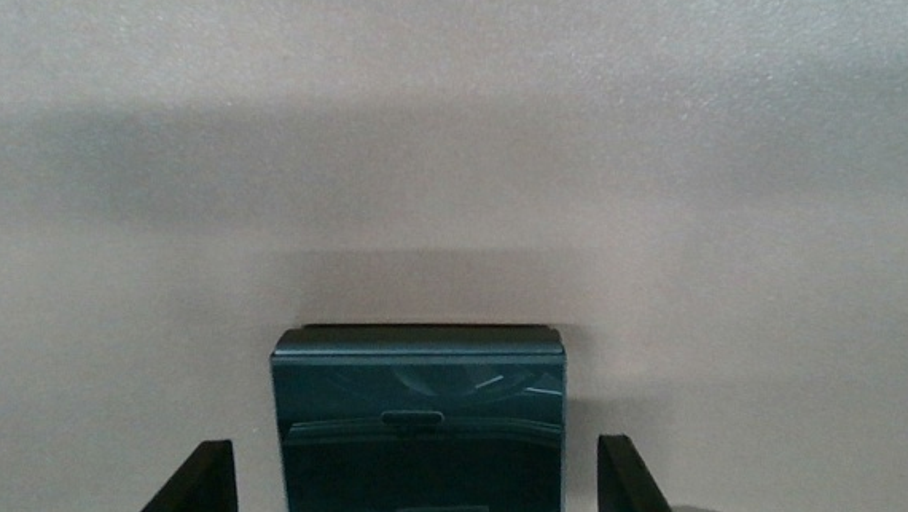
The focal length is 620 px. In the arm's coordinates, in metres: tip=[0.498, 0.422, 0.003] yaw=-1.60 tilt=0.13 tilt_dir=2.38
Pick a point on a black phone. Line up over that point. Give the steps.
Black phone: at (418, 463)
Spot straight below the gripper: (417, 448)
Offset right in the image ≈ 0.004 m
Offset up in the image ≈ 0.009 m, after correcting for the viewing angle (in raw pixels, the point is below the landing spot)
Image right, in the arm's axes = (cos(yaw), sin(yaw)) = (cos(-1.60), sin(-1.60)) = (-0.029, -1.000)
Image up, in the arm's axes = (-sin(yaw), cos(yaw)) = (1.000, -0.029)
Move = offset right × image right + offset up × image up = 0.004 × (-0.029, -1.000) + 0.009 × (1.000, -0.029) = (0.009, -0.004) m
Goal = tip + move = (0.498, 0.422) + (0.009, -0.004) = (0.507, 0.418) m
Length of the move = √(0.009² + (-0.004)²) = 0.010 m
Already lined up (within 0.02 m)? 0.010 < 0.02, so yes
